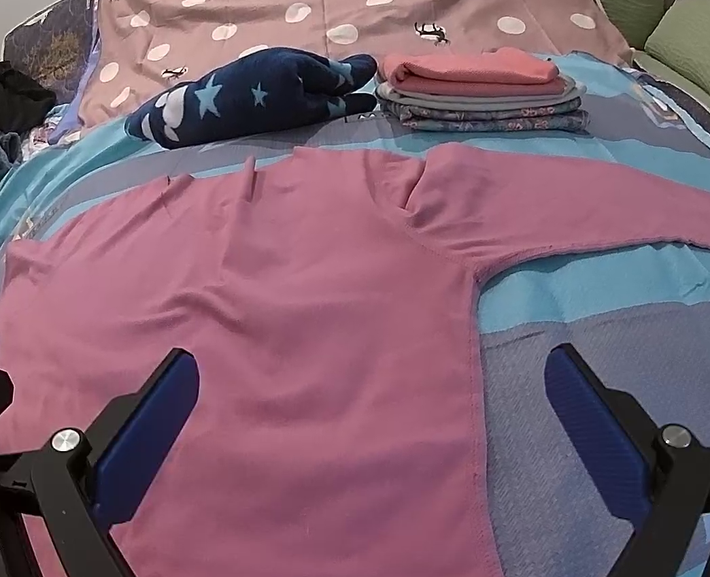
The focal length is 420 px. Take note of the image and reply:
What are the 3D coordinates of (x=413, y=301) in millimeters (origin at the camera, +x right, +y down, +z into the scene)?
(36, 8, 253)

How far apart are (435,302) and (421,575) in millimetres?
157

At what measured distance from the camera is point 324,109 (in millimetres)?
462

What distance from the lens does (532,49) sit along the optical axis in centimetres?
74.6

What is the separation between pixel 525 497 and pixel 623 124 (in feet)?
1.563

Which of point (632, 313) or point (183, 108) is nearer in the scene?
point (632, 313)

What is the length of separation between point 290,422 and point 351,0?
100.7 centimetres

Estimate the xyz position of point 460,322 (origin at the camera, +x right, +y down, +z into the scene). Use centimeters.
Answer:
(6.1, 2.0, 23.9)

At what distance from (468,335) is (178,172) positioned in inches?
14.76

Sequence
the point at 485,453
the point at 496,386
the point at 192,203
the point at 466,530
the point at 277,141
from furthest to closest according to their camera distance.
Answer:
the point at 277,141 > the point at 192,203 > the point at 496,386 > the point at 485,453 > the point at 466,530

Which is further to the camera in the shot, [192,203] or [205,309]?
[192,203]

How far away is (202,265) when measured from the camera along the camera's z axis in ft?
0.994

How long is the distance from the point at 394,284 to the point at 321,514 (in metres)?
0.146

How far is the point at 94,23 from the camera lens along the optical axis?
3.080ft

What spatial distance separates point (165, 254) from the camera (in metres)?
0.322

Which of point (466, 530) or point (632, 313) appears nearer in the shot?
point (466, 530)

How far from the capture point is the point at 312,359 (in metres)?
0.237

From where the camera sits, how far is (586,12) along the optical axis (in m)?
0.774

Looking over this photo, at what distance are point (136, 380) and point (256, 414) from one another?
88 millimetres

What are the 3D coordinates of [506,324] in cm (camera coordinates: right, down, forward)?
(8.9, 2.3, 23.6)

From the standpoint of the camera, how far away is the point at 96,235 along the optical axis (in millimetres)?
368

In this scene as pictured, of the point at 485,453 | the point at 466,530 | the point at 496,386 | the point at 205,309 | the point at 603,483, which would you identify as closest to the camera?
the point at 603,483

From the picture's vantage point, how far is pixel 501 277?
26.2 centimetres
